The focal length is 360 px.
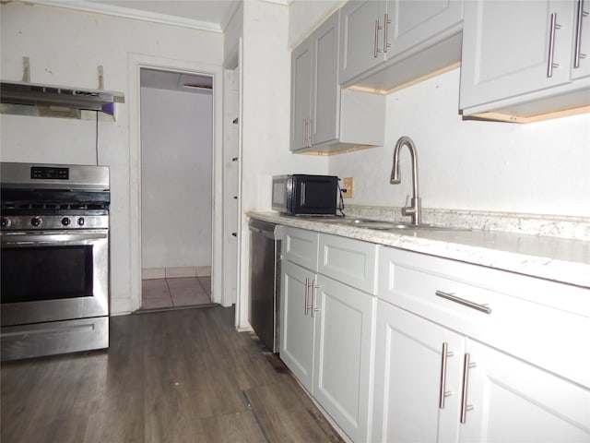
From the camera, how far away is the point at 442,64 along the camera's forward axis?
1.64 m

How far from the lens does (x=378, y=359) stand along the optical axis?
4.05ft

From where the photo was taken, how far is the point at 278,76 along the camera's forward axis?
2.79 metres

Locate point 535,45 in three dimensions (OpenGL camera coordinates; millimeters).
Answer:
(685, 501, -1039)

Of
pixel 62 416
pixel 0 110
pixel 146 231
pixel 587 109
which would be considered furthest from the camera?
pixel 146 231

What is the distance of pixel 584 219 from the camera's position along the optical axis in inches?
46.0

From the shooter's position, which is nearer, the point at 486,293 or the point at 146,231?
the point at 486,293

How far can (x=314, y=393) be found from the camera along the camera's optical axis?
1680mm

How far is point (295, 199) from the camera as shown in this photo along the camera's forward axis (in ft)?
7.56

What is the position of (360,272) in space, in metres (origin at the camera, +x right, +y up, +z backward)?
(0.24, -0.19, -1.34)

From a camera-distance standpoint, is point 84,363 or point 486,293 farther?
point 84,363

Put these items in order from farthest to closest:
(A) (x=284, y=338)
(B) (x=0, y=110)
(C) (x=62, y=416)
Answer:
1. (B) (x=0, y=110)
2. (A) (x=284, y=338)
3. (C) (x=62, y=416)

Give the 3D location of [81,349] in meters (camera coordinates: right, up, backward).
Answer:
(-1.37, -0.82, -2.33)

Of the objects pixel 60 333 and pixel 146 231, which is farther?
pixel 146 231

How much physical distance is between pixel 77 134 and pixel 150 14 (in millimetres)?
1158

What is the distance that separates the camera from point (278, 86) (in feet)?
9.14

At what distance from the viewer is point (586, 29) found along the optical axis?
3.01 ft

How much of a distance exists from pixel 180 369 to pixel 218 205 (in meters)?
1.58

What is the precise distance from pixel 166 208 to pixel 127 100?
175cm

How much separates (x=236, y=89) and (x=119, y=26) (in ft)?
3.45

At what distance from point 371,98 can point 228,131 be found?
5.09ft

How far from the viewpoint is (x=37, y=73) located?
9.21ft

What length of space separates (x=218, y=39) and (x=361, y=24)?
6.13ft
